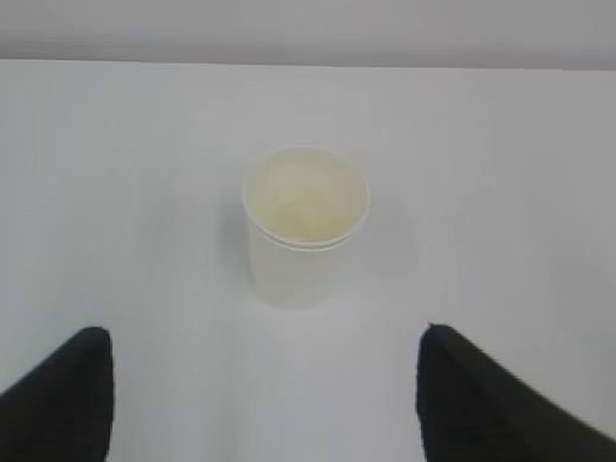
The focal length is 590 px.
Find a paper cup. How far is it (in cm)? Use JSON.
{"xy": [305, 198], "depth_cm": 35.5}
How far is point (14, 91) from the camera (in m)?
0.517
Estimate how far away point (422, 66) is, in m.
0.601
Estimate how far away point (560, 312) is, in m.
0.401
